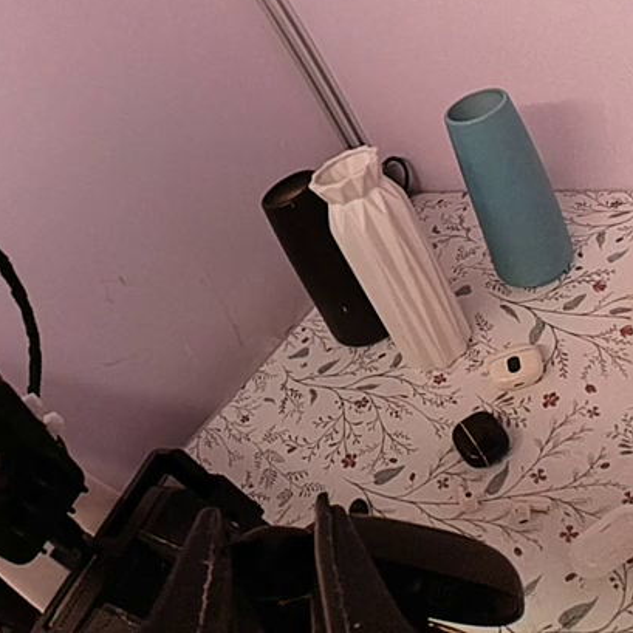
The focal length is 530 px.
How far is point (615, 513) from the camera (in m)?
0.296
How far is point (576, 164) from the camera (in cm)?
60.2
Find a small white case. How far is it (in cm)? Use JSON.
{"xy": [517, 369], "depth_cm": 45.3}
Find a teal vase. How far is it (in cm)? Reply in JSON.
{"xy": [506, 180], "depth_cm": 47.8}
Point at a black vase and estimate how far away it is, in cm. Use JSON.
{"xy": [297, 214], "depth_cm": 55.4}
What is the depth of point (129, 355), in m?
0.688
